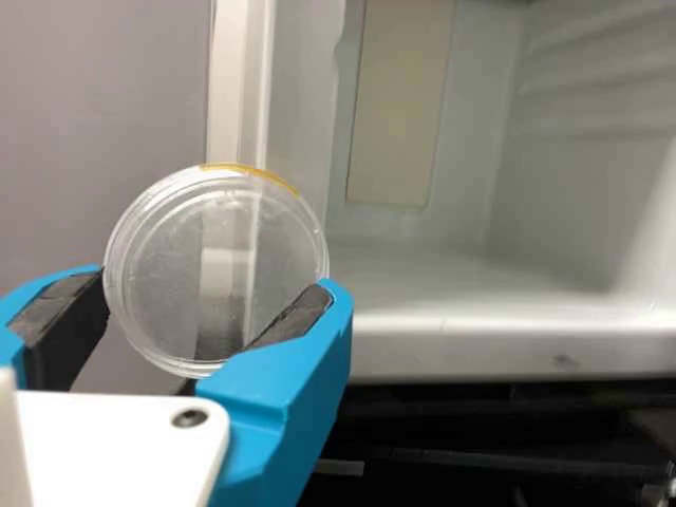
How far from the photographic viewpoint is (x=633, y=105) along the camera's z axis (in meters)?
0.369

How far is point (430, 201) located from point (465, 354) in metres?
0.261

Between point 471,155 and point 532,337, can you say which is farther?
point 471,155

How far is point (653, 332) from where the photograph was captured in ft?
0.996

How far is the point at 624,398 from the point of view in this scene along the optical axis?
30.2cm

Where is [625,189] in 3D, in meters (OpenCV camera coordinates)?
(0.223, -0.049, 0.371)

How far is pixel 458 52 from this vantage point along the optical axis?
0.481m

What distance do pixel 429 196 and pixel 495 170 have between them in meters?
0.075

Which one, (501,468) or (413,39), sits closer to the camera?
(501,468)

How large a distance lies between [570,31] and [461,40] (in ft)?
0.326

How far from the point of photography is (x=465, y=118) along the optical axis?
0.493 m

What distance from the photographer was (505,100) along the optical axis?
1.612 feet

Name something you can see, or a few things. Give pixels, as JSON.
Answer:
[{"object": "orange strip", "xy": [252, 172]}]

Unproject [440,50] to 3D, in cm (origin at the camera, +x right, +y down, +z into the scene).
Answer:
(10.3, -20.2, 47.8)

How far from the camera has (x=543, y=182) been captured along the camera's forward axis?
0.463m

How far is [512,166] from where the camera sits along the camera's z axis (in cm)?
49.8

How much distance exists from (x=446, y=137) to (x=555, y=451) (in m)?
0.317

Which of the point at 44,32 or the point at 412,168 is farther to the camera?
the point at 412,168
